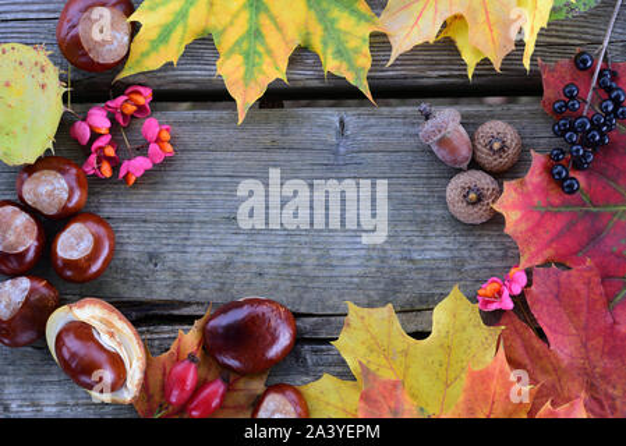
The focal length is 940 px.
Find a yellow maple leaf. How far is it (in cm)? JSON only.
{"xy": [413, 356], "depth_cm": 35.4}
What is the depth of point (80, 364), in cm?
35.0
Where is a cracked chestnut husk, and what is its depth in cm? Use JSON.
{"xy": [98, 350], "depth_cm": 35.1}
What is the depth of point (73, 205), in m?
0.371
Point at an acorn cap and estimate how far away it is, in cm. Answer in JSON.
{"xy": [473, 197], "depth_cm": 36.4}
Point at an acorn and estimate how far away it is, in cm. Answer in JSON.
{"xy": [446, 135], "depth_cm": 36.7}
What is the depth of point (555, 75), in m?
0.369
